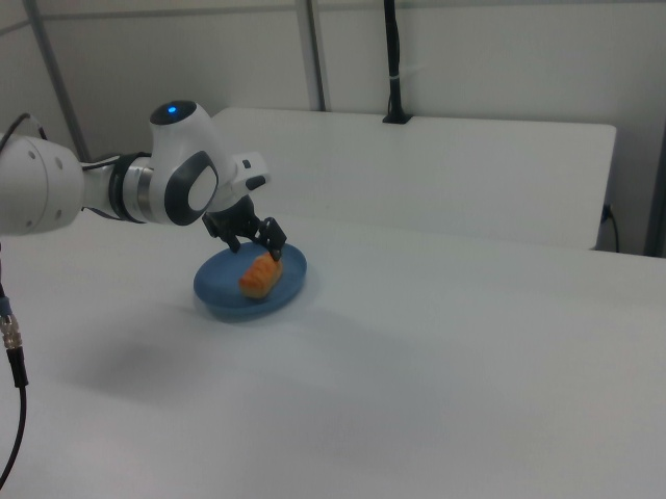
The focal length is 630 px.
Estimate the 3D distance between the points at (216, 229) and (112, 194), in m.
0.278
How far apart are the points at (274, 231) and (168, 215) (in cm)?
23.8
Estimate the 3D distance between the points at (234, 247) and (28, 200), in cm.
54.8
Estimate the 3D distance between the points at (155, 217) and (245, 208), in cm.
18.6
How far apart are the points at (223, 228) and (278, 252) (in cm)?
11.6
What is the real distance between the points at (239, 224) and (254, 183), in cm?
8.1
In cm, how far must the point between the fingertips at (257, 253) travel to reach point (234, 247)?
4.5
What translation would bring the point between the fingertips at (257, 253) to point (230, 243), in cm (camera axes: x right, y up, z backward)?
-4.9, 1.7, 0.6
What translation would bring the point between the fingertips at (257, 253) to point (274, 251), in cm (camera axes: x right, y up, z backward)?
3.5, 0.4, 4.9
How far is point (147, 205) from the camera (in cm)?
87.9
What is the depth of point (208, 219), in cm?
111.2
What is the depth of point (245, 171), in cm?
100.1
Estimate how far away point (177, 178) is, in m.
0.870
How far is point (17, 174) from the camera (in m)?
0.629
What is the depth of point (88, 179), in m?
0.872
